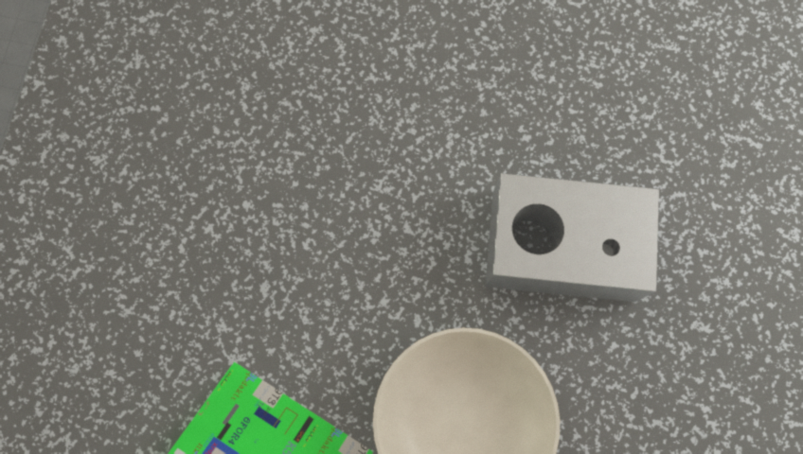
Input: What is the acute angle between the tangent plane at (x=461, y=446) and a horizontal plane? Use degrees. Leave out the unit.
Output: 0
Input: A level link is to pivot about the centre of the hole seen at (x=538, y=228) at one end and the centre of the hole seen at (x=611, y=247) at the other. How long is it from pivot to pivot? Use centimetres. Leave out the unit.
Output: 6.4
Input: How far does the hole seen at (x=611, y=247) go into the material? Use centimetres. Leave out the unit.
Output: 2.2
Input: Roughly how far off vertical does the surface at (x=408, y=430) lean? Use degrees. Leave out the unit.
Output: 60
